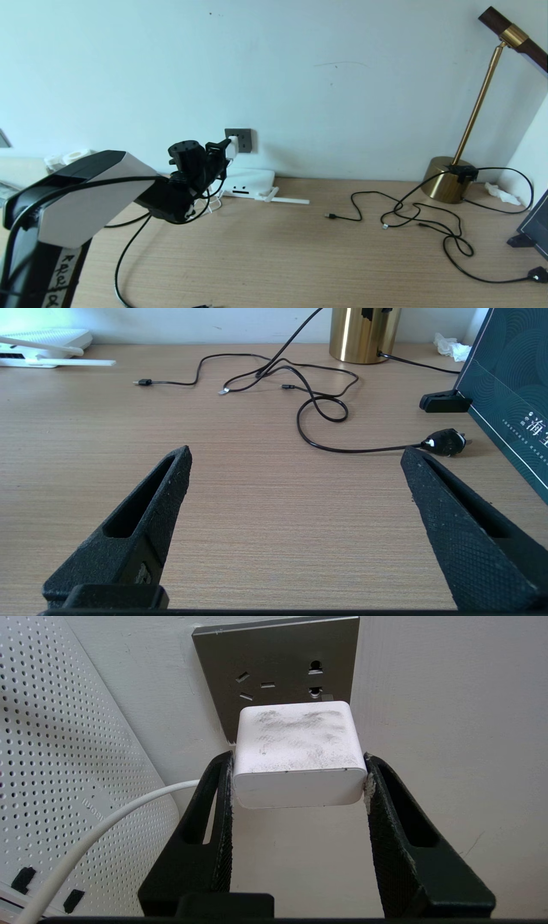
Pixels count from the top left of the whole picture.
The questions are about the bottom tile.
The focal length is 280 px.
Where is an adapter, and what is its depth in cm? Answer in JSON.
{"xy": [298, 744], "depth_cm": 12.4}
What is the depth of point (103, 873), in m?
0.163
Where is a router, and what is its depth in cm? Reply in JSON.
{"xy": [51, 766], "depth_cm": 13.7}
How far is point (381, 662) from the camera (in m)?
0.148
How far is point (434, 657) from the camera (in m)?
0.145
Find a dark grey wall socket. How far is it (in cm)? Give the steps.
Pixel: (278, 659)
Edges: (208, 685), (354, 671)
Span in pixels = sqrt((354 - 208)^2 + (685 - 671)^2) = 147 px
Actual span: about 7.8 cm
Distance = focal length * actual span / span in pixels = 280 * 7.8 / 147 = 14.9 cm
